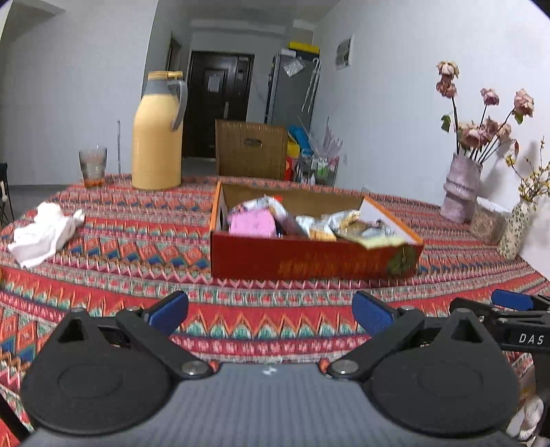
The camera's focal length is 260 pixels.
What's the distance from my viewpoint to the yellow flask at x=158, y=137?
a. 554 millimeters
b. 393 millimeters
a
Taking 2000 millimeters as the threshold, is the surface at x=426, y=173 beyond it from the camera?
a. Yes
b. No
b
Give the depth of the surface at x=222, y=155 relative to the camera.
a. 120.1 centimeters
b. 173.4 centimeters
a
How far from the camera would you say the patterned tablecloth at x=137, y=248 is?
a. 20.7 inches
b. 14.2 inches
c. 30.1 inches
b
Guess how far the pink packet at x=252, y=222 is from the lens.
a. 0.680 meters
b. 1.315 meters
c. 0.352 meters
c
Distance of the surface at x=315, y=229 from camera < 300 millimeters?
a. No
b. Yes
a
